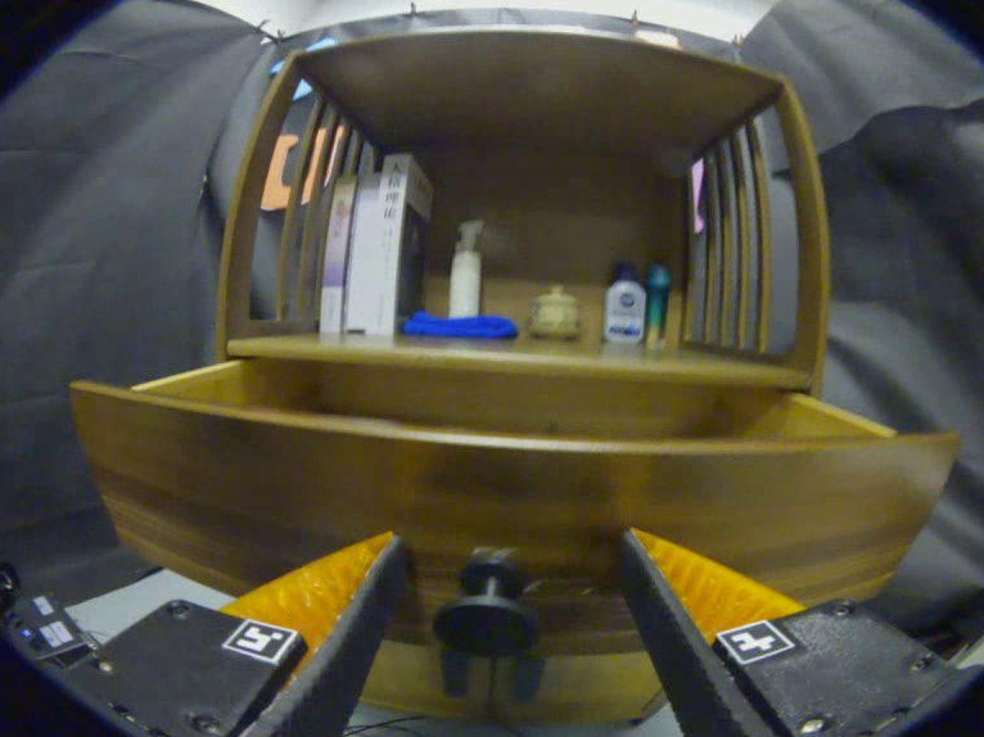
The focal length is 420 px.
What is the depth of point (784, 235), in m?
0.825
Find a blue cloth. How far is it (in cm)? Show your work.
Pixel: (487, 325)
Endpoints: (405, 322), (515, 327)
Size in pixels = √((515 − 405)² + (327 − 322)²) = 110 px
True size ≈ 14.0 cm
Depth = focal length × true size / size in pixels = 420 × 14.0 / 110 = 53.5 cm
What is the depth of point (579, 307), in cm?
64.8
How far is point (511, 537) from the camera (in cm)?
14.2
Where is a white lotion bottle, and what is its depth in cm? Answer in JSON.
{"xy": [464, 265], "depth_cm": 59.8}
